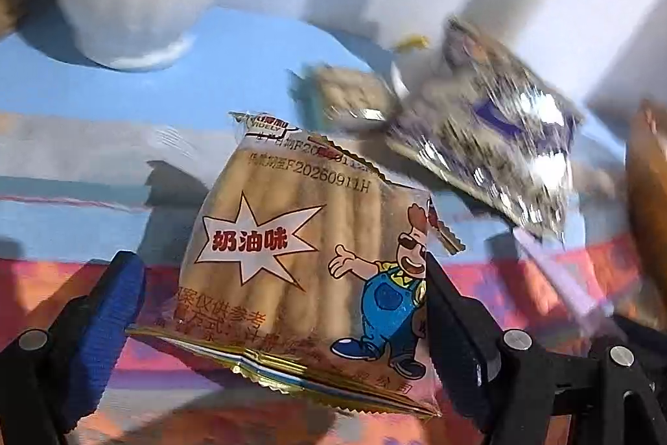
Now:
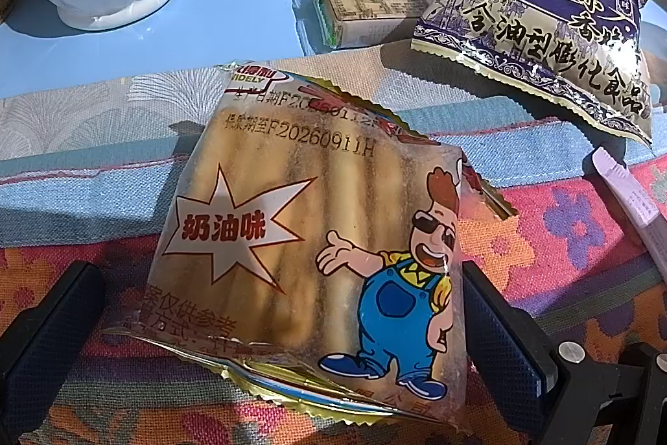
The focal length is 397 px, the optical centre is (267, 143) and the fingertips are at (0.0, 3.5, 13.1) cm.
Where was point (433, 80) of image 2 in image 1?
[401, 172]
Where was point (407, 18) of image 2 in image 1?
[383, 117]
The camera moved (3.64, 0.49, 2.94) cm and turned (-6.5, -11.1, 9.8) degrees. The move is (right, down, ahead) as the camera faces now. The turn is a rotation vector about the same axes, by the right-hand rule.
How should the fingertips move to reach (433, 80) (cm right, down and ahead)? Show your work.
Same point in image 1: (401, 172)
Lens distortion: too large to triangulate
Estimated depth ≈ 15.6 cm
Right of the camera ≈ 7.0 cm
Down from the camera ≈ -2.7 cm
From the fingertips = (right, down, depth) - fingertips = (7.0, -2.7, 15.6) - (0.0, 3.5, 13.1) = (7.0, -6.2, 2.5) cm
Between the fingers? no
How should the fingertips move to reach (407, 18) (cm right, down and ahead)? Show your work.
Same point in image 1: (383, 117)
Lens distortion: too large to triangulate
Estimated depth ≈ 16.5 cm
Right of the camera ≈ 6.3 cm
Down from the camera ≈ -5.6 cm
From the fingertips = (right, down, depth) - fingertips = (6.3, -5.6, 16.5) - (0.0, 3.5, 13.1) = (6.3, -9.1, 3.4) cm
Between the fingers? no
